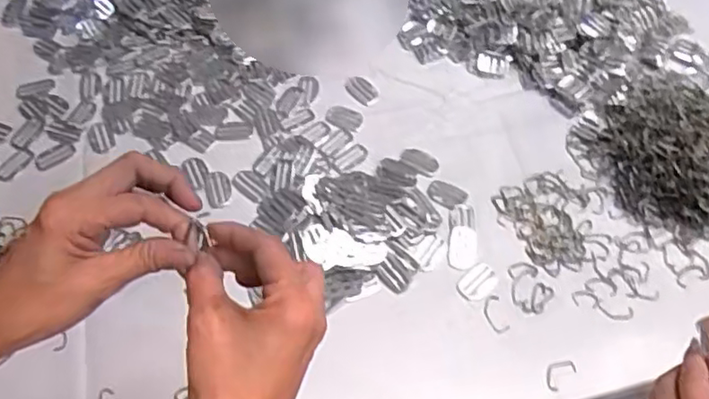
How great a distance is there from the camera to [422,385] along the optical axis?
24.08 inches

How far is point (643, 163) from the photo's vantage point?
720 millimetres

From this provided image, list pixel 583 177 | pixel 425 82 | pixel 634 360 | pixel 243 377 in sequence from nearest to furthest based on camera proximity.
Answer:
pixel 243 377
pixel 634 360
pixel 583 177
pixel 425 82

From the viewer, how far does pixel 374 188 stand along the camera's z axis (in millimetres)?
727

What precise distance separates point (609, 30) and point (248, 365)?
29.17 inches

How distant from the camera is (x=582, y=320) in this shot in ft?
2.156

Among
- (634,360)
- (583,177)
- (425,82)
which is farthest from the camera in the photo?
(425,82)

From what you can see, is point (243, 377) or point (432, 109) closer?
point (243, 377)

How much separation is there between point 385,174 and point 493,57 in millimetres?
247

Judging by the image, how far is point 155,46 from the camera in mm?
852

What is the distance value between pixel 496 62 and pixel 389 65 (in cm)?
14.9

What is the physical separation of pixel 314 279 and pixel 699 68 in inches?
29.10

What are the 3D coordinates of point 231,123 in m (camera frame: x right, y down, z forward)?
(-0.154, -0.096, 0.787)

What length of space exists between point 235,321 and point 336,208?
389mm

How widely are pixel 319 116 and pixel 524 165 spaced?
0.267m

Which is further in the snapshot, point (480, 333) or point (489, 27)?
point (489, 27)

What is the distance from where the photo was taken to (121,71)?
2.749 feet

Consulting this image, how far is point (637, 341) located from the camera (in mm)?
636

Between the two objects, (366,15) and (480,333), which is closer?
(480,333)

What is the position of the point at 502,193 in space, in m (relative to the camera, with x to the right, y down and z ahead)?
(0.176, -0.008, 0.737)

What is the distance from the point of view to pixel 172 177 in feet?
1.222

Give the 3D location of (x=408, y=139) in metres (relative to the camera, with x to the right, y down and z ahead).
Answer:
(0.069, -0.076, 0.783)

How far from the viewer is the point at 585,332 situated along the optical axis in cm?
64.8
